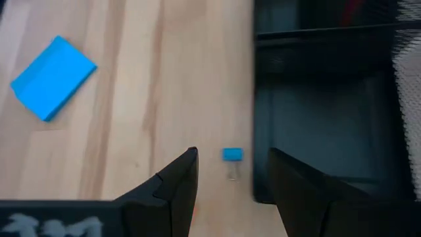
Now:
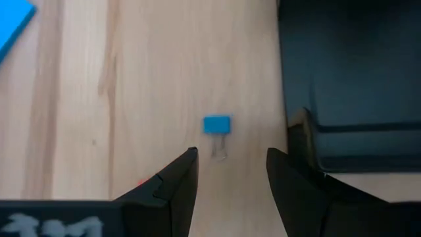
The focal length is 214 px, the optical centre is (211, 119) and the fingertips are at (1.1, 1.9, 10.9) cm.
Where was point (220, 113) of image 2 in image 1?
[233, 147]
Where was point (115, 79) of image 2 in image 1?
[155, 119]
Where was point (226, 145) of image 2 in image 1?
[238, 170]
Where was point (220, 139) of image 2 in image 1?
[234, 166]
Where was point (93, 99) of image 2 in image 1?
[138, 132]
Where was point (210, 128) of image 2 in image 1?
[228, 157]
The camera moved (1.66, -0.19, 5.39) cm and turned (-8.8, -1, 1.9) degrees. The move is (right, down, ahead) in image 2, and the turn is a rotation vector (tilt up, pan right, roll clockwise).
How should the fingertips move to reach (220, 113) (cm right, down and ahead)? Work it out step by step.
In image 1: (233, 147)
Lens distortion: small
Corrected for the turn = (233, 147) rotated by (8.8, 1, -1.9) degrees = (237, 113)
Disparity in x = 237 - 220 = 17 px
Pixels from centre = 237 - 211 = 26 px
Depth = (focal length · move right - pixels from centre · move ahead) / disparity = (214 · 1.66 - 26 · 5.39) / 17 = (355.24 - 140.14) / 17 = 215.1 / 17 = 12.7 cm
Right of the camera = (x - centre x) · depth / focal length = (220 - 211) · 12.7 / 214 = 0.5 cm
Down from the camera = (y - centre y) · depth / focal length = (113 - 119) · 12.7 / 214 = -0.4 cm
From the fingertips = (right, down, depth) - fingertips = (0.5, -0.4, 12.7) - (1.1, 1.9, 10.9) = (-0.6, -2.3, 1.8) cm
Would the fingertips close on that exact spot? no
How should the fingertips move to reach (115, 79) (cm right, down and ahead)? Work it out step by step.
In image 1: (155, 119)
Lens distortion: small
Corrected for the turn = (155, 119) rotated by (8.8, 1, -1.9) degrees = (158, 88)
Disparity in x = 158 - 115 = 43 px
Pixels from centre = 158 - 211 = -53 px
Depth = (focal length · move right - pixels from centre · move ahead) / disparity = (214 · 1.66 - (-53) · 5.39) / 43 = (355.24 - (-285.67)) / 43 = 640.91 / 43 = 14.9 cm
Right of the camera = (x - centre x) · depth / focal length = (115 - 211) · 14.9 / 214 = -6.7 cm
Down from the camera = (y - centre y) · depth / focal length = (79 - 119) · 14.9 / 214 = -2.8 cm
From the fingertips = (right, down, depth) - fingertips = (-6.7, -2.8, 14.9) - (1.1, 1.9, 10.9) = (-7.8, -4.7, 4.0) cm
Would the fingertips close on that exact spot? no
